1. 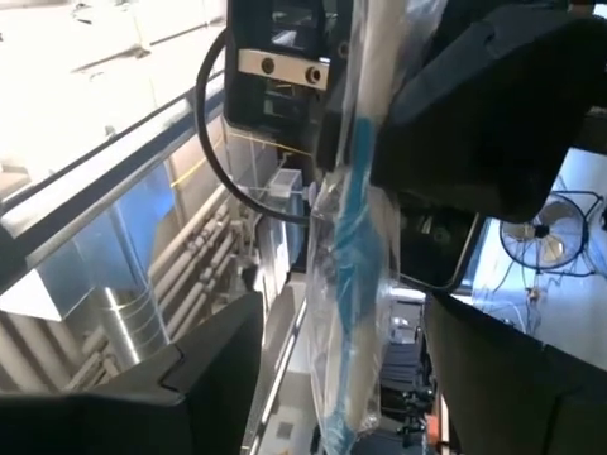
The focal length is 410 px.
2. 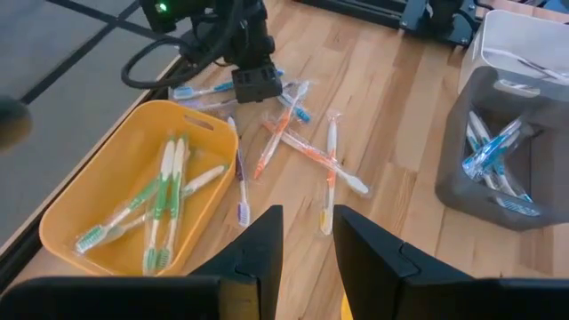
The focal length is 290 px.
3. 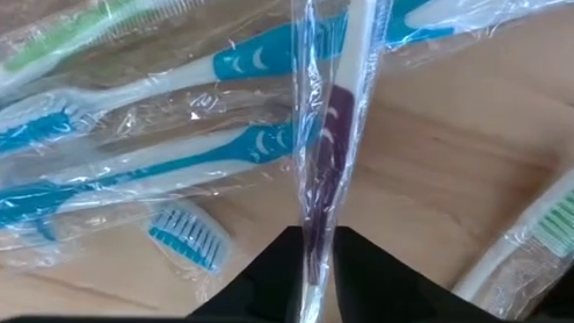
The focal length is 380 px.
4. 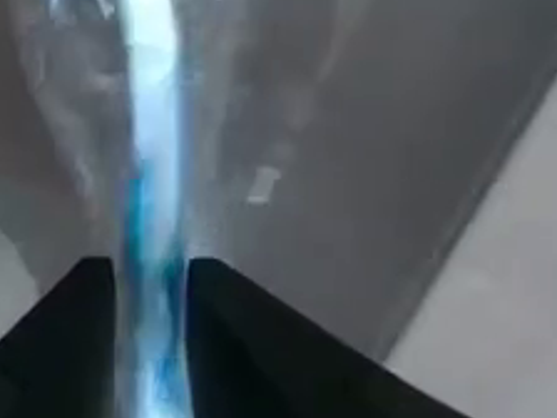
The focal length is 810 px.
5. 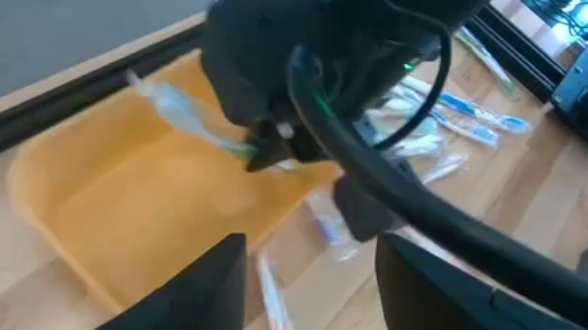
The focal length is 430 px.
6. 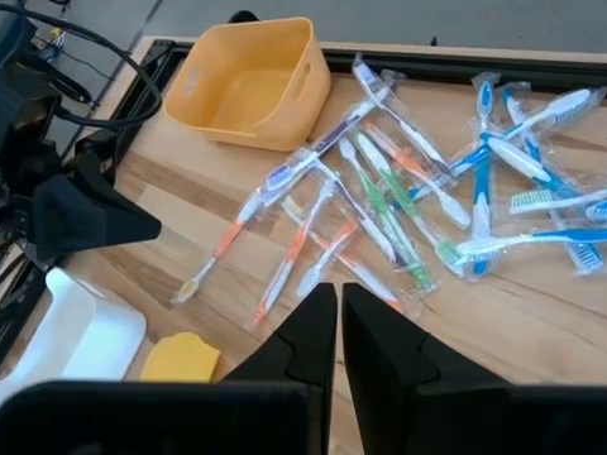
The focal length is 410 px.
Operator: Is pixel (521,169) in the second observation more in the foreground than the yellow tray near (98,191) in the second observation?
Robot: no
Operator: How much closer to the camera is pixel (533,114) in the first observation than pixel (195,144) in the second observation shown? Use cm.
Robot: 29.8 cm
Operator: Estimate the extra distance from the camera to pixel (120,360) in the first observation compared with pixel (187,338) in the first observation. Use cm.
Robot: 228.3 cm
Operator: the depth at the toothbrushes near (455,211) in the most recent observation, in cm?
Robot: 35.2 cm
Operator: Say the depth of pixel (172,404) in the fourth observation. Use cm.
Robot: 11.2 cm
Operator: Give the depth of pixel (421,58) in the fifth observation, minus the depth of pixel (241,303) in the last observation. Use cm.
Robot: -23.5 cm
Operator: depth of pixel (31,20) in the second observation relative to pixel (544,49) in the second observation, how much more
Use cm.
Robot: 141.5 cm
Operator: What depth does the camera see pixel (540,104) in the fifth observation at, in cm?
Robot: 61.0 cm
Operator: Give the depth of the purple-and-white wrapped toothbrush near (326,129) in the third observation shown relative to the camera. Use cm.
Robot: 9.8 cm
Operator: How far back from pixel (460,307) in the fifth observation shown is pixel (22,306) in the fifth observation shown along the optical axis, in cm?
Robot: 21.3 cm
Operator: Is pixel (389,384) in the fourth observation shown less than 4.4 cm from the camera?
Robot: no
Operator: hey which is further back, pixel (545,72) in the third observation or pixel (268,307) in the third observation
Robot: pixel (545,72) in the third observation
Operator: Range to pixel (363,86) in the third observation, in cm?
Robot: 9.8 cm
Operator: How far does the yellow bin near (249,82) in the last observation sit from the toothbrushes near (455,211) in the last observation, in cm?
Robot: 36.6 cm
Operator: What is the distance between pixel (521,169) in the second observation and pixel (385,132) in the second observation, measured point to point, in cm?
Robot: 19.2 cm
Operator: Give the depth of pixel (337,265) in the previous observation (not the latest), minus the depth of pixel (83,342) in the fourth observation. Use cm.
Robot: 30.2 cm
